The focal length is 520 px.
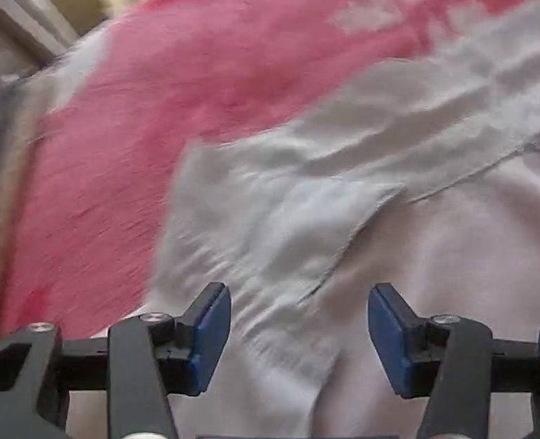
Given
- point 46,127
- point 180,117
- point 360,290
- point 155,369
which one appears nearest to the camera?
point 155,369

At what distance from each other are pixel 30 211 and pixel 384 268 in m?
0.310

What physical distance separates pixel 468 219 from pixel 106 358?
149 mm

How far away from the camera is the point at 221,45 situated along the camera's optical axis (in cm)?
37.3

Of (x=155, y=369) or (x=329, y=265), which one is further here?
(x=329, y=265)

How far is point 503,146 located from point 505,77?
0.043 metres

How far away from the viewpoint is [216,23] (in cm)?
39.8

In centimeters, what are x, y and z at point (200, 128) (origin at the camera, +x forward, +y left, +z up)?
(32.5, 4.4, 5.8)

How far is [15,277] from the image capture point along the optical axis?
0.352m

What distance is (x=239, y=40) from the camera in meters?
0.364

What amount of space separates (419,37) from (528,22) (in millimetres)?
63

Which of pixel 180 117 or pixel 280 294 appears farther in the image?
pixel 180 117

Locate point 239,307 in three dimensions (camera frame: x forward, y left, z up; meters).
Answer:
(0.223, 0.014, -0.038)

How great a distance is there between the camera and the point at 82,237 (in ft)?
1.088

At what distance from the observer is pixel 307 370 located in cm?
18.8

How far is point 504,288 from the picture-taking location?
0.166 m

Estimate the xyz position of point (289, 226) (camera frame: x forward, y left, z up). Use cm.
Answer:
(23.7, -0.9, -0.3)

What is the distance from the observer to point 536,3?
0.761 feet

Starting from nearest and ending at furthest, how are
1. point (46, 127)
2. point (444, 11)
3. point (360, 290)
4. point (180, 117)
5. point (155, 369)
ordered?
point (155, 369) < point (360, 290) < point (444, 11) < point (180, 117) < point (46, 127)

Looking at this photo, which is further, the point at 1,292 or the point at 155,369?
the point at 1,292

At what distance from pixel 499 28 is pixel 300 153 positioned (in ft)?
0.408

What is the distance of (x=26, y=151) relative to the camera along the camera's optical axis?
0.432 metres

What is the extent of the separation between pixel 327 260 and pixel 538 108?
11.4cm
